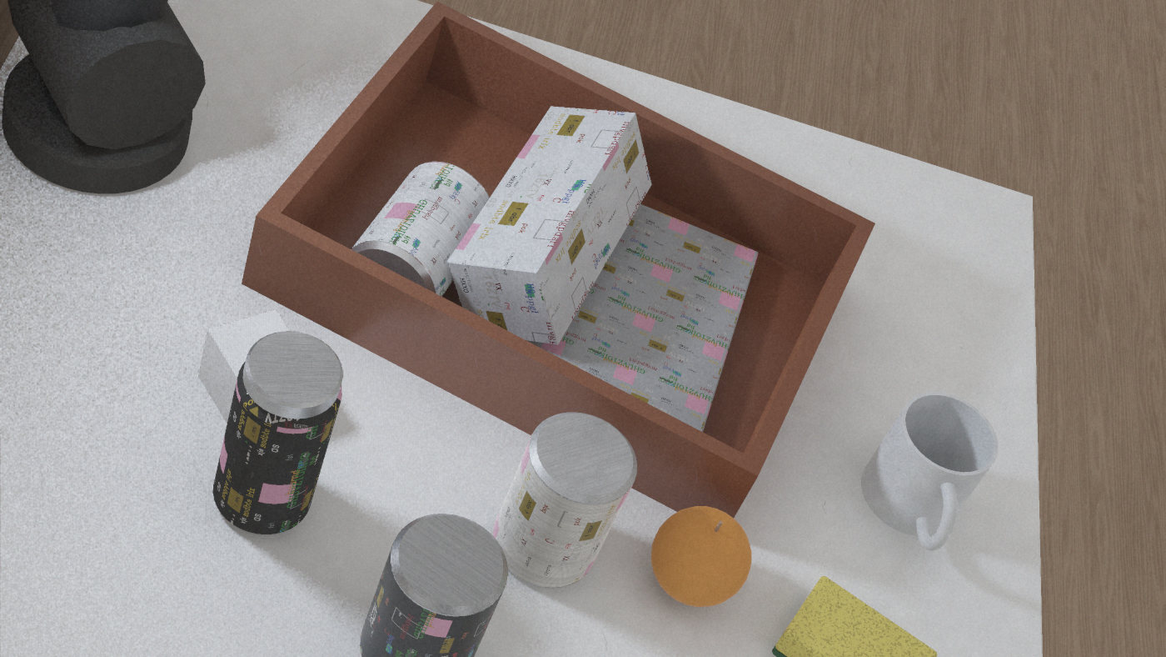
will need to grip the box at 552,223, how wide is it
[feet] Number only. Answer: 0.3
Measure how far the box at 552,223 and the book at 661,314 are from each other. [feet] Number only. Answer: 0.4
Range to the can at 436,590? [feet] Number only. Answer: 3.8
